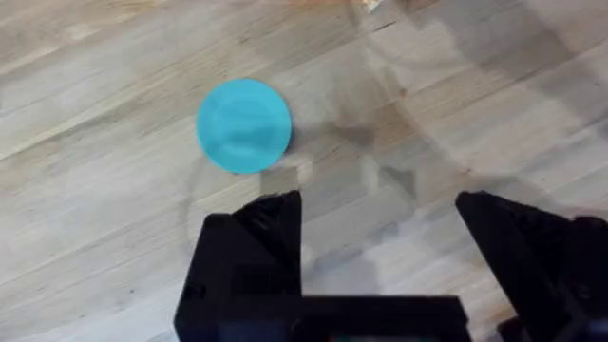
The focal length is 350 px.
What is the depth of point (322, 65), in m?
0.430
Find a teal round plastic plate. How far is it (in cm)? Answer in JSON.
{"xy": [243, 123], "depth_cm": 42.3}
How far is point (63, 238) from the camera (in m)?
0.422
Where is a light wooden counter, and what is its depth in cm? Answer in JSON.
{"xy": [104, 237], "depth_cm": 42.4}
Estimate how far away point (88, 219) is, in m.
0.423
